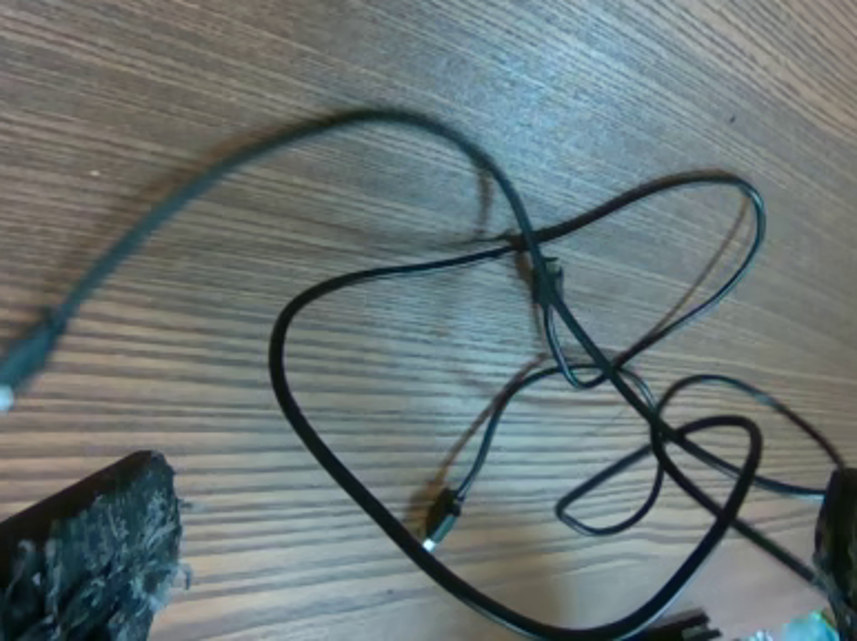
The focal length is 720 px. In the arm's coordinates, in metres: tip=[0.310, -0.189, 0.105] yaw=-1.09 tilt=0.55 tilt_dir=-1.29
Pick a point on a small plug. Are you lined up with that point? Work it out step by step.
Small plug: at (21, 364)
Where the gripper would land: (259, 157)
Error right in the image ≈ -0.066 m
Error up in the image ≈ -0.042 m
Image right, in the arm's axes = (cos(yaw), sin(yaw)) = (cos(-1.09), sin(-1.09)) = (0.462, -0.887)
Image up, in the arm's axes = (-sin(yaw), cos(yaw)) = (0.887, 0.462)
Move = error right × image right + error up × image up = -0.066 × (0.462, -0.887) + (-0.042) × (0.887, 0.462) = (-0.068, 0.039) m
Target = tip + move = (0.310, -0.189) + (-0.068, 0.039) = (0.242, -0.150) m
Length of the move = √((-0.068)² + 0.039²) = 0.078 m
Lined up (within 0.02 m)? 0.078 ≥ 0.02, so no
